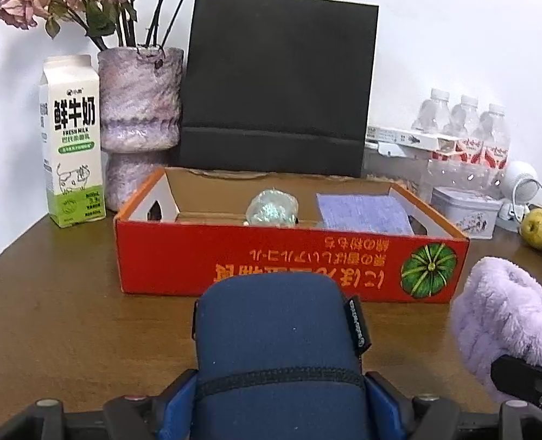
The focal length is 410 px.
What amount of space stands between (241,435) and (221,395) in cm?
1.7

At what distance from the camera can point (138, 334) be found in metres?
0.296

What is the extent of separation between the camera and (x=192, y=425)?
120 mm

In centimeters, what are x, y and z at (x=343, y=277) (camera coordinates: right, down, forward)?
(6.5, 5.1, 35.7)

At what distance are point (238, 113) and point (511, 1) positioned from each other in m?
0.575

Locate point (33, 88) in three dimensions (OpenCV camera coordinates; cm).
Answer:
(-41.3, -24.5, 59.7)

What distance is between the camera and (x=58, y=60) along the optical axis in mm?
464

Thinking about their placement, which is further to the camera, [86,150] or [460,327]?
[86,150]

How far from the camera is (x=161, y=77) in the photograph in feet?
1.682

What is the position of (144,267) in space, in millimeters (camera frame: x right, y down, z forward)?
(-111, 40, 341)

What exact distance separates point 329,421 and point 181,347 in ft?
0.647

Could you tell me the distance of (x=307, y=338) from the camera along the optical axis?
0.139 m

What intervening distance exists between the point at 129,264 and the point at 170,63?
0.313 meters

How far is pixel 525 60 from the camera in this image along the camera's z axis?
0.634 meters

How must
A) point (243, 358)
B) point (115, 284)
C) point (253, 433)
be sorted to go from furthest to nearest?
point (115, 284) > point (243, 358) > point (253, 433)

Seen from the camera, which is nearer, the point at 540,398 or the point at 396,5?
the point at 540,398

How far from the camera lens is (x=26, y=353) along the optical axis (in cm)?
25.7

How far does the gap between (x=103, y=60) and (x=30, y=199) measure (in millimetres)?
322

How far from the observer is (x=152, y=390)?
238 millimetres

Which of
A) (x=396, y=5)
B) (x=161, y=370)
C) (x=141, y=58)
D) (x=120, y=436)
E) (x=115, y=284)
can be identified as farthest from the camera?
(x=396, y=5)

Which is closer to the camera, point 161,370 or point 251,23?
point 161,370

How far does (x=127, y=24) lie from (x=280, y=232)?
1.195 ft

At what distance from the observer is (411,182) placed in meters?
0.599
